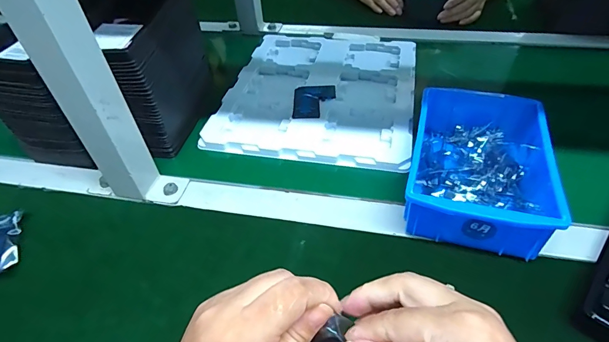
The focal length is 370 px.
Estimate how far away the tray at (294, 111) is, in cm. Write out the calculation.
Edge pixels: (201, 130), (412, 152)
Real size ≈ 32.9 cm
Apparent size = sqrt((412 - 201)^2 + (152 - 130)^2) = 212 px
Depth = focal length * real size / apparent size = 370 * 32.9 / 212 = 57.4 cm
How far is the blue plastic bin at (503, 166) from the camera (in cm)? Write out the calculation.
Edge pixels: (487, 92), (487, 250)
Real size ≈ 17.1 cm
Apparent size = 250 - 92 = 158 px
Depth = focal length * real size / apparent size = 370 * 17.1 / 158 = 40.0 cm
